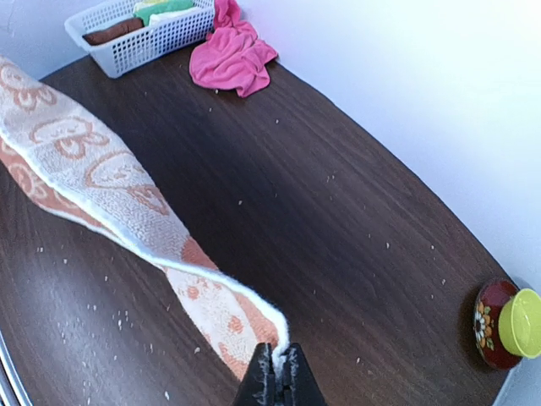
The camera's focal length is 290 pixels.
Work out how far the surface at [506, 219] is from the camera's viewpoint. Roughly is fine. Roughly 37 cm
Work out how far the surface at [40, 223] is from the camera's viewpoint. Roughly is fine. Roughly 33 cm
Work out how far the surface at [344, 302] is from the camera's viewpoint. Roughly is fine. Roughly 35 cm
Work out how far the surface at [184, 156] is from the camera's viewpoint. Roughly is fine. Roughly 43 cm
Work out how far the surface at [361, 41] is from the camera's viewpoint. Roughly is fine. Roughly 42 cm
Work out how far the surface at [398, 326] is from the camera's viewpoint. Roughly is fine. Roughly 34 cm
